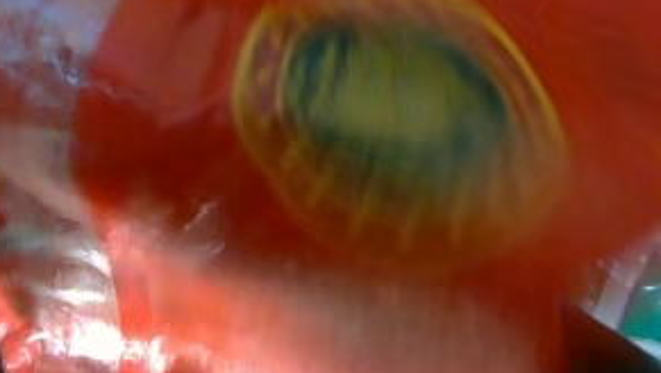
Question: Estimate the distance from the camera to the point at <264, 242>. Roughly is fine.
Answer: The camera is 11 centimetres from the point at <264, 242>.

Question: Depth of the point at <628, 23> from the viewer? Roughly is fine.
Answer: Roughly 10 centimetres from the viewpoint.

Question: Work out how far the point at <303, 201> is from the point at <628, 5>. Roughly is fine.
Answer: The distance is about 5 centimetres.

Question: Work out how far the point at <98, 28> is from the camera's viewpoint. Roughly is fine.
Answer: 10 centimetres from the camera.

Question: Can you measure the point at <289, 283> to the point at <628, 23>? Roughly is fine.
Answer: Roughly 6 centimetres.

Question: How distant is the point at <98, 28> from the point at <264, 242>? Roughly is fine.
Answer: About 4 centimetres, straight-line.

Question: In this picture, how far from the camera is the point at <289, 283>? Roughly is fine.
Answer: Close to 11 centimetres.

